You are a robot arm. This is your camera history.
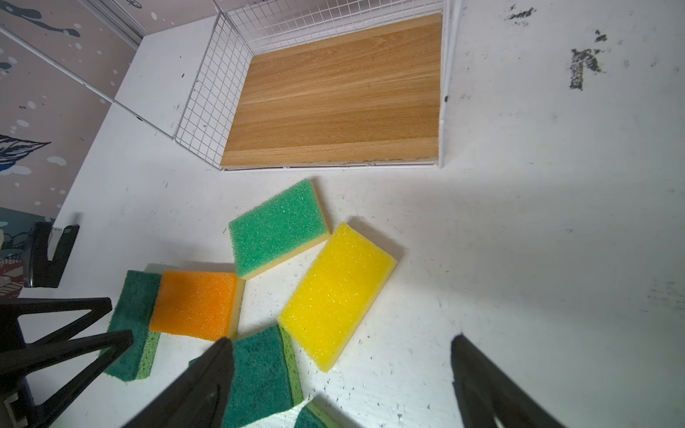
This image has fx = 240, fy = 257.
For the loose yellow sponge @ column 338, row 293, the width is 2.7 inches.
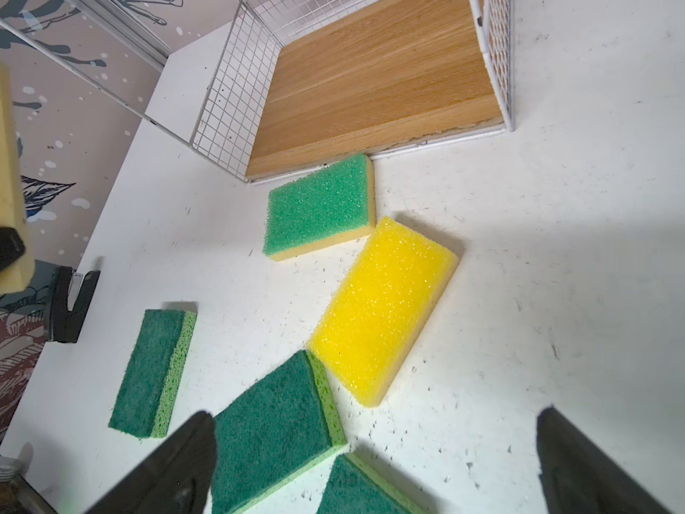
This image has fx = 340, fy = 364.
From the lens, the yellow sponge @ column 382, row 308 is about 9.7 inches away.
